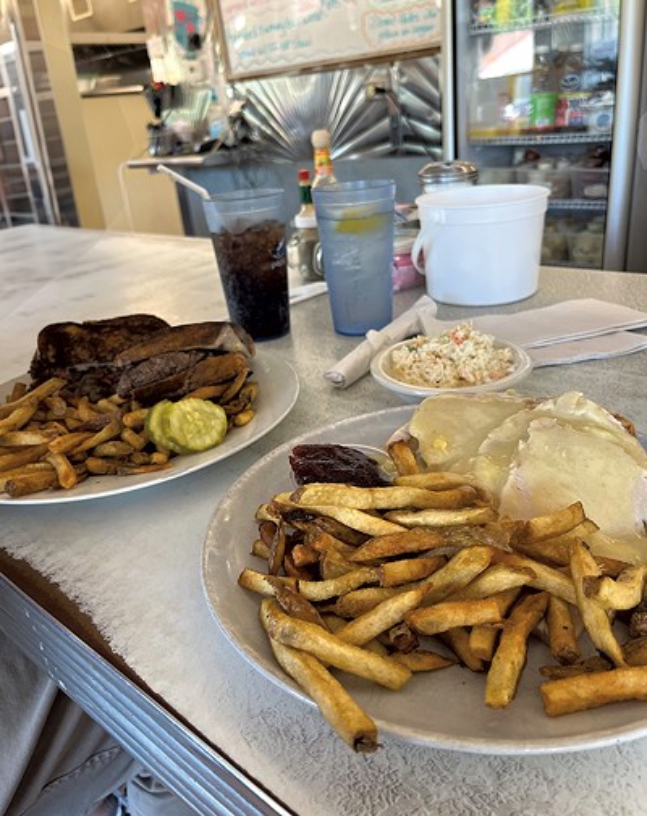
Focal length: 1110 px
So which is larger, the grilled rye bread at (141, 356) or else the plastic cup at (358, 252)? grilled rye bread
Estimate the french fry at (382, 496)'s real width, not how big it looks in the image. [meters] 0.012
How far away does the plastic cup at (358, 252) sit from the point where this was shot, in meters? 1.005
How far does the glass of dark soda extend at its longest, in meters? 0.137
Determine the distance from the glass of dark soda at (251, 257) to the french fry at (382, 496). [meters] 0.426
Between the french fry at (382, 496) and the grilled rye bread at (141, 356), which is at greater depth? grilled rye bread
